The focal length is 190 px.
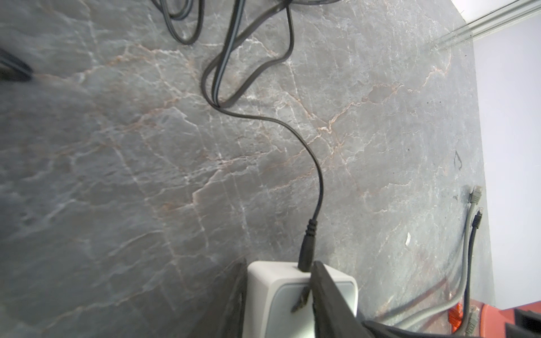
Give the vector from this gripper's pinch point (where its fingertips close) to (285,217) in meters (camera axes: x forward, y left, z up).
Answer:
(0.024, -0.008, 0.021)

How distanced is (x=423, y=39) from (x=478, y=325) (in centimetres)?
49.2

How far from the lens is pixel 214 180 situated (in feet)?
0.311

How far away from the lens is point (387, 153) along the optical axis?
0.640 ft

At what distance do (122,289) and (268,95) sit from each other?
0.109m

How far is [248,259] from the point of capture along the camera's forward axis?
0.337 ft

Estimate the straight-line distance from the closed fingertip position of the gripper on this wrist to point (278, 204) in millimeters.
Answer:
37

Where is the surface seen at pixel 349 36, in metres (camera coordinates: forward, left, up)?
(0.167, -0.066, 0.106)

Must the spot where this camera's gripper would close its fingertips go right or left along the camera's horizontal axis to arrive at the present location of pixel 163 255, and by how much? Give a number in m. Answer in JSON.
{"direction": "left", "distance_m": 0.046}

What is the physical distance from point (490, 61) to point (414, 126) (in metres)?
0.518

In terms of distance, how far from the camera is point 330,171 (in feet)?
0.471

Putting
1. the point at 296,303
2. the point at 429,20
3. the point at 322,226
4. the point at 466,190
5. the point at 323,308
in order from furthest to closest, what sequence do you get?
the point at 466,190 → the point at 429,20 → the point at 322,226 → the point at 296,303 → the point at 323,308

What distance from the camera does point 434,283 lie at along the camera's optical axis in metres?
0.248

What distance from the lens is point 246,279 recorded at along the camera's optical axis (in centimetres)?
9.4

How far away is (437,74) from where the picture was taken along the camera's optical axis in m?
0.299

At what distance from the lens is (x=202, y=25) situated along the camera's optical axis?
0.094 meters

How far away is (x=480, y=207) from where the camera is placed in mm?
420

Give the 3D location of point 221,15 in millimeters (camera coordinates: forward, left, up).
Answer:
(101, 28, 75)

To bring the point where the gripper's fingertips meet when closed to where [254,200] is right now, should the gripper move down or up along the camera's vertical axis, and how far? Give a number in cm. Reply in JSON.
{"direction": "up", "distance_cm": 3.3}

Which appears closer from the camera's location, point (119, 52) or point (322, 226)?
point (119, 52)

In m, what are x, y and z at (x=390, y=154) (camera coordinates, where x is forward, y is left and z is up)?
(0.198, -0.121, 0.011)

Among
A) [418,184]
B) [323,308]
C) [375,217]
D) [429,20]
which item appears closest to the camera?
[323,308]

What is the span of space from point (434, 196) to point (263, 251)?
278 mm

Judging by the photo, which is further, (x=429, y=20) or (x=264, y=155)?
(x=429, y=20)

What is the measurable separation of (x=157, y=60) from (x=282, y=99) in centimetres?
6.8

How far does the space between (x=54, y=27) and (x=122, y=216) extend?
2.61 inches

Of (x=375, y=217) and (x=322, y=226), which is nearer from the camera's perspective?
(x=322, y=226)
